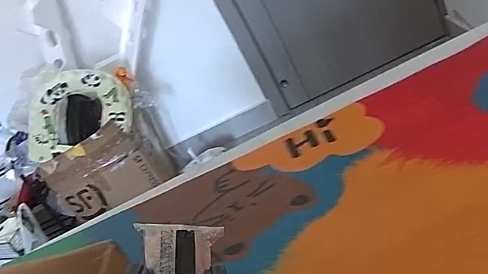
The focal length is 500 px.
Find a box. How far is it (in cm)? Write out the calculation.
Position in the image: (106, 171)
Endpoints: (54, 196), (151, 144)
Size in the image = √((151 - 54)² + (196 - 144)²) = 110 px
Physical size ≈ 41.7 cm
Depth = focal length · physical size / size in the image = 500 · 41.7 / 110 = 189.5 cm
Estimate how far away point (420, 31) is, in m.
1.827
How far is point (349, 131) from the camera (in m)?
0.465
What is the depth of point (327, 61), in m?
1.911
